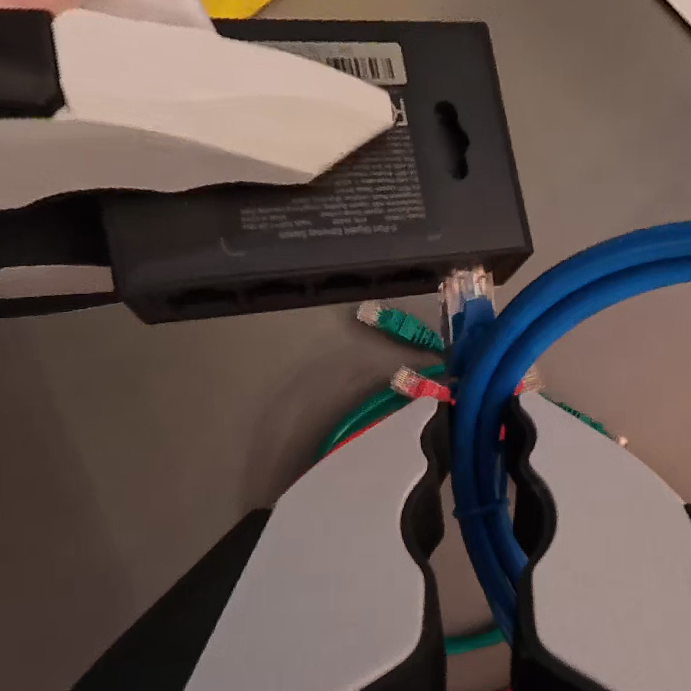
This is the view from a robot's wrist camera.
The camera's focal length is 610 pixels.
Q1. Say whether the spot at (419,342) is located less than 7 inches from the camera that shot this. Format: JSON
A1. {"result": false}

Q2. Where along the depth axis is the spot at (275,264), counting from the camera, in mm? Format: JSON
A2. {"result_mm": 130}

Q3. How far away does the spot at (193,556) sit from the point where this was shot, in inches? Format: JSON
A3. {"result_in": 12.2}

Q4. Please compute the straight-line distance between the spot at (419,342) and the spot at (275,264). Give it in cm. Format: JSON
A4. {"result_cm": 18.3}

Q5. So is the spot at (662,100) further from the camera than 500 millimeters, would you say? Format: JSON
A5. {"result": false}

